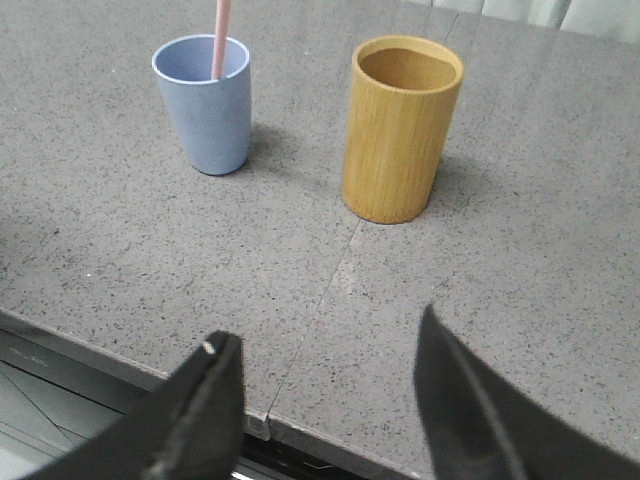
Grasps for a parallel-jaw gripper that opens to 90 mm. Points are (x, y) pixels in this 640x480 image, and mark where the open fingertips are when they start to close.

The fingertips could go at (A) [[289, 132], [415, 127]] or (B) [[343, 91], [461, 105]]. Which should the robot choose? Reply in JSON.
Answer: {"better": "B", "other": "finger_hits_object"}

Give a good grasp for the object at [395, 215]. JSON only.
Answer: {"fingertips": [[344, 88], [461, 104]]}

